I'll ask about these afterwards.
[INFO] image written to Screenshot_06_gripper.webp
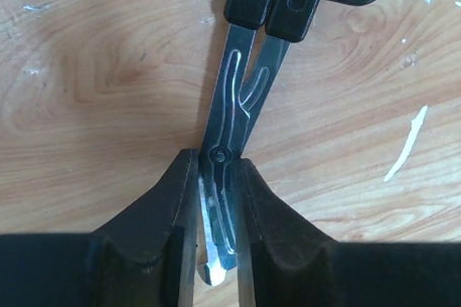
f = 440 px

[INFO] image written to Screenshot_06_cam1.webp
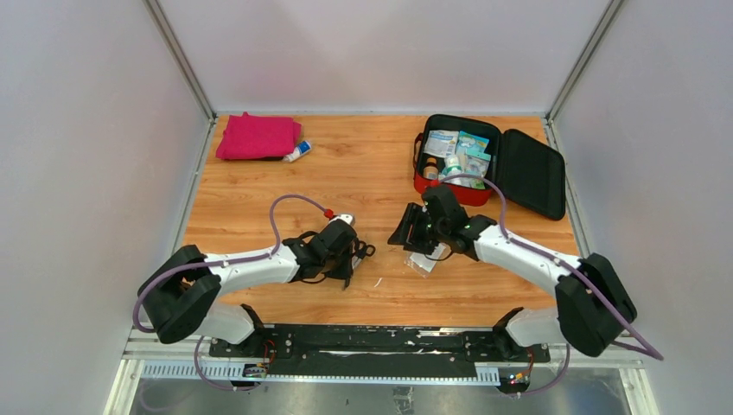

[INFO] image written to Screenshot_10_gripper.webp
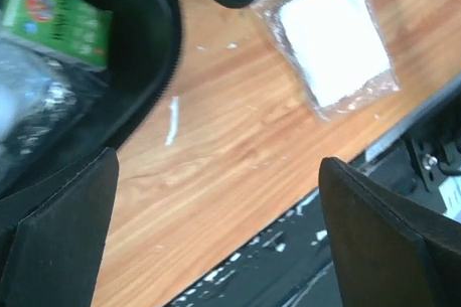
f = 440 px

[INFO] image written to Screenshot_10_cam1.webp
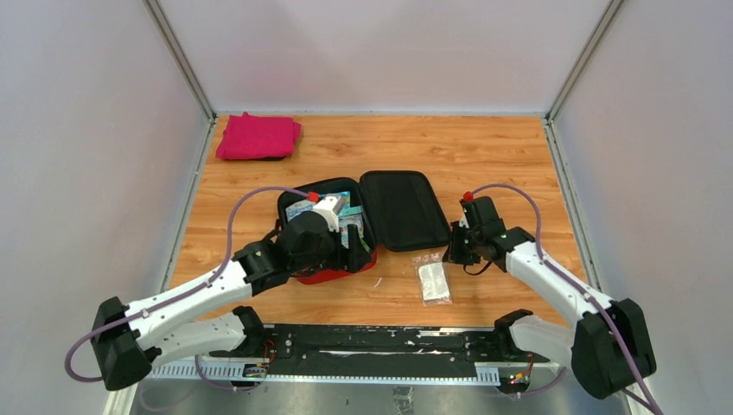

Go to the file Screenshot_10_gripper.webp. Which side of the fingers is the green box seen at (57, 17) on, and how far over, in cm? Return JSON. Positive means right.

{"right_cm": -8.4}

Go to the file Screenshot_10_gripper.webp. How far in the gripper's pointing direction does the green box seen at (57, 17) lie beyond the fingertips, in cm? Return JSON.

{"result_cm": 9.8}

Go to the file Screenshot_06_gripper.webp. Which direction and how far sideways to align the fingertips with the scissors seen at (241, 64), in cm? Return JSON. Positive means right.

{"right_cm": 0.8}

